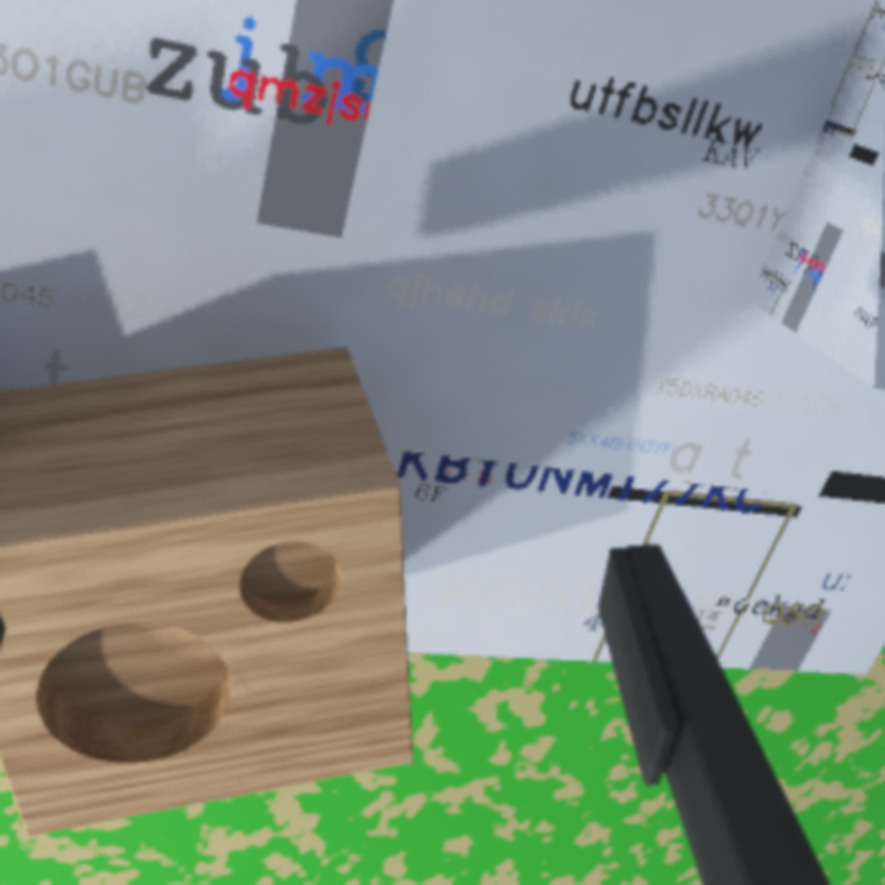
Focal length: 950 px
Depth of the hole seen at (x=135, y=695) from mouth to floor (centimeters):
1.1 cm
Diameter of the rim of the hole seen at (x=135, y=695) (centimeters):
3.7 cm
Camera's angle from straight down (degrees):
34°
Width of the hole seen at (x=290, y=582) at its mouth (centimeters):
1.9 cm
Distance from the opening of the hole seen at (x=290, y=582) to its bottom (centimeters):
0.6 cm
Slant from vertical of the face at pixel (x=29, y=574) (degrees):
90°
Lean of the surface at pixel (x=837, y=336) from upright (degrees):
0°
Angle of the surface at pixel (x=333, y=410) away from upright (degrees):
0°
